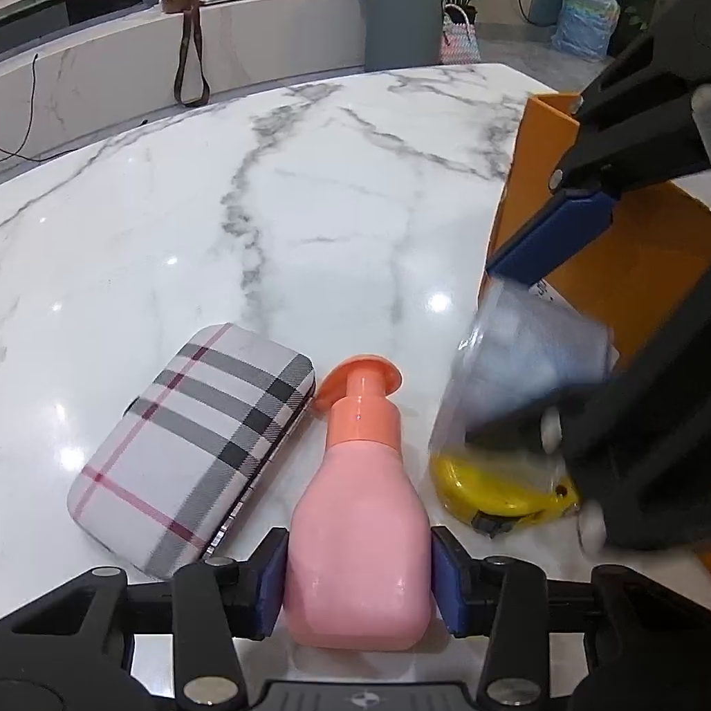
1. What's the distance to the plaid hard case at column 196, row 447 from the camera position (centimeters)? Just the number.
17.6
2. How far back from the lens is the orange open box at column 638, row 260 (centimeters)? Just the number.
14.9
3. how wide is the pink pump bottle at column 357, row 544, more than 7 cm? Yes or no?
No
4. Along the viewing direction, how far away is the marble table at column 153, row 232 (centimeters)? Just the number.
28.0
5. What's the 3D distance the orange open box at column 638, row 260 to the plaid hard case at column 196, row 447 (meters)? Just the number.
0.165
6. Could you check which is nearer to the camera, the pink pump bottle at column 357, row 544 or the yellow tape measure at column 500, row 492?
pink pump bottle
